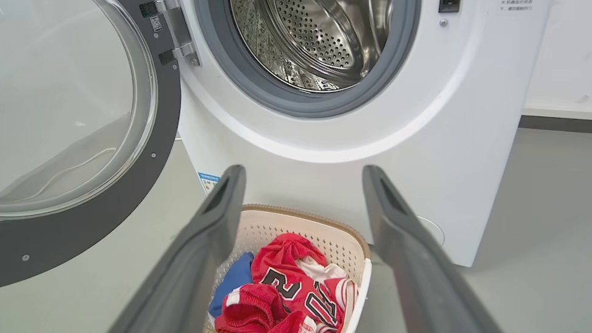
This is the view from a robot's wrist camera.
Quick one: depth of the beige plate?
The camera can't see the beige plate from here.
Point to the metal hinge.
<173, 20>
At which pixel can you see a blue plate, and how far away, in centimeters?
I can't find the blue plate in this picture.
